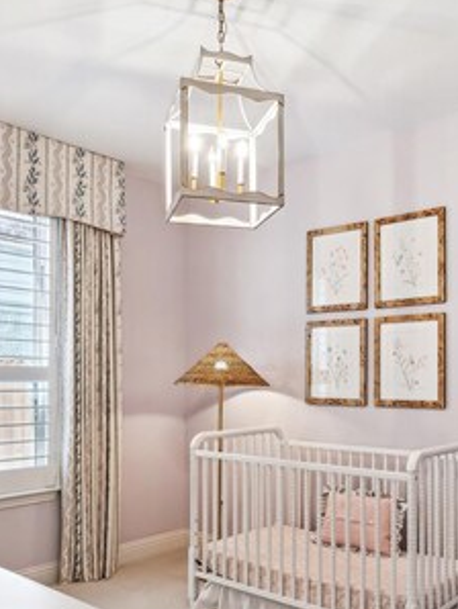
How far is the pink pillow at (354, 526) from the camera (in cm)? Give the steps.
Edge pixels: (318, 522), (402, 523)
True size ≈ 39.3 cm
Size in pixels = √((402 − 318)² + (523 − 522)²) = 84 px
Focal length ≈ 640 px
Distance from the camera = focal length × true size / size in pixels = 640 × 39.3 / 84 = 299.4 cm
